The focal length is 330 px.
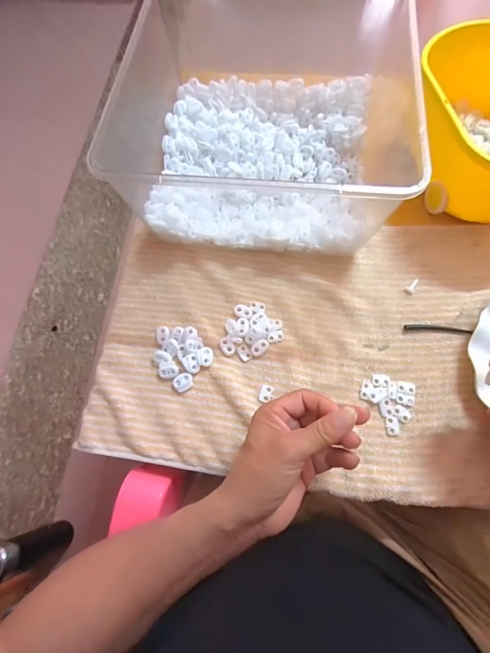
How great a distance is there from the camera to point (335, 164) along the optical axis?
0.444 metres

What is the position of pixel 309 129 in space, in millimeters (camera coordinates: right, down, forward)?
(89, -272, 458)

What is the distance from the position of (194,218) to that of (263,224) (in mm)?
88

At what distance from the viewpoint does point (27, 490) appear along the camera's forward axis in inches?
30.79

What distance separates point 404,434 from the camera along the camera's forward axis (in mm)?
344

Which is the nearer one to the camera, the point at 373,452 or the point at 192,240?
the point at 373,452

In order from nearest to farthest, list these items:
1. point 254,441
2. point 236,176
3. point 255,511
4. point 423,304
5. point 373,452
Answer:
point 255,511
point 254,441
point 373,452
point 423,304
point 236,176

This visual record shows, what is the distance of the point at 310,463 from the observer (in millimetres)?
302

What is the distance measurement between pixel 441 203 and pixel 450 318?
147 mm

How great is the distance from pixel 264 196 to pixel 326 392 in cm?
26.8

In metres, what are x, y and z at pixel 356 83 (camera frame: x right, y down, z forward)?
(0.149, -0.325, 0.445)

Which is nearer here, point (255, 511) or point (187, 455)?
point (255, 511)

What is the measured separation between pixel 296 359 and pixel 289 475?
0.146 meters

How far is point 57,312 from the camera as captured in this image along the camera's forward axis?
3.208 ft

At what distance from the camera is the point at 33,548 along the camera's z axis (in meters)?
0.625

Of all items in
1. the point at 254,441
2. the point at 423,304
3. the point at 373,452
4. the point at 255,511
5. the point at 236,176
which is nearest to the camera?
the point at 255,511

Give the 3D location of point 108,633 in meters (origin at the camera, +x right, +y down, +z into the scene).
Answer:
(-0.106, 0.239, 0.259)

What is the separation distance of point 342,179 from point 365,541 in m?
0.438

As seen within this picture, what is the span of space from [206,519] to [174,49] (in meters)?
0.571

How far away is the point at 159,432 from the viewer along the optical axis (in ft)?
1.166

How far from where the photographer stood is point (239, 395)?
362mm

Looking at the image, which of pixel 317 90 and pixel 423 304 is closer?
pixel 423 304

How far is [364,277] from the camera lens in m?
0.407
